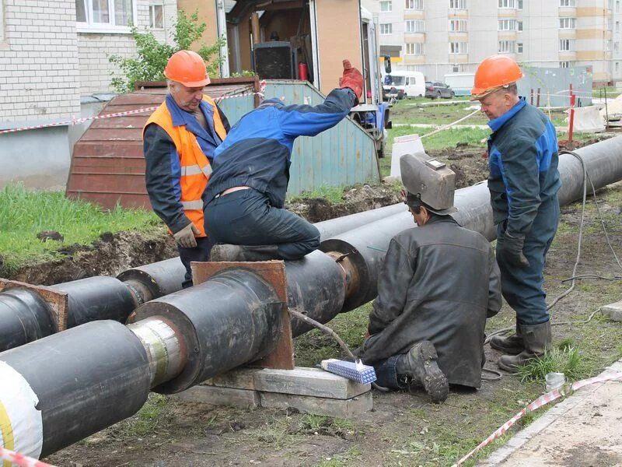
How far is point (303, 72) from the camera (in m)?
14.262
